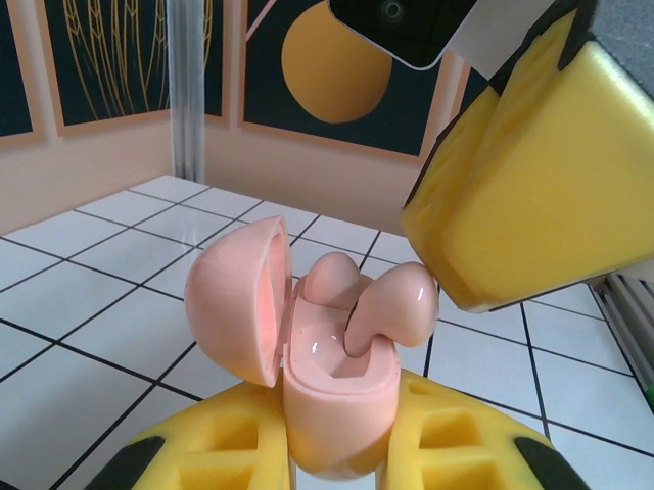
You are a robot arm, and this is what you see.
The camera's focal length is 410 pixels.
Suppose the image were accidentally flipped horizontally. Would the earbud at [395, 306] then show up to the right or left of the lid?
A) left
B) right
A
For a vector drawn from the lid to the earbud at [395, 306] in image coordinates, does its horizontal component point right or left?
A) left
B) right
B
